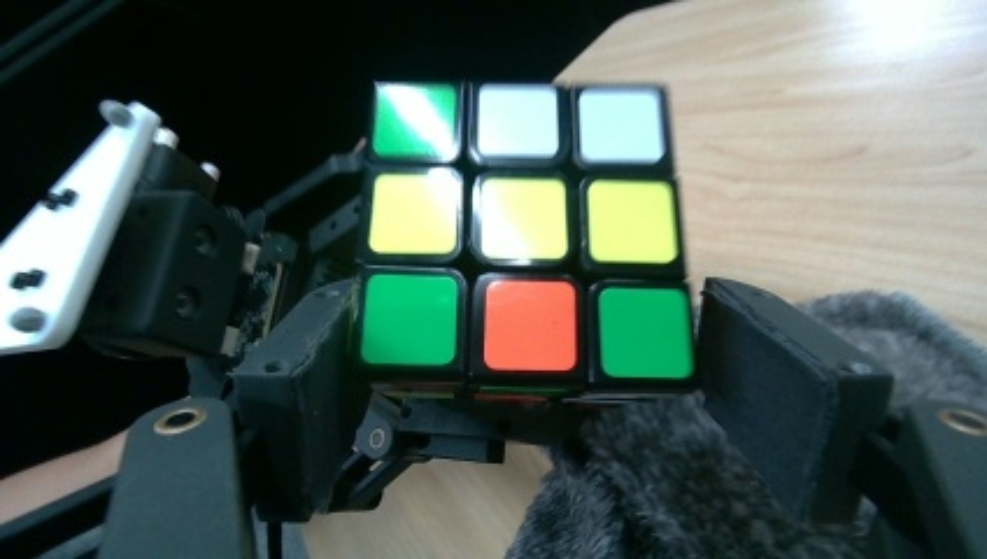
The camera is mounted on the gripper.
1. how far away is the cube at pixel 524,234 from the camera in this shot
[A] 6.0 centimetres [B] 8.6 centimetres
B
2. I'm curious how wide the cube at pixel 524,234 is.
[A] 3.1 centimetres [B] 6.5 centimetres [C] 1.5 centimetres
C
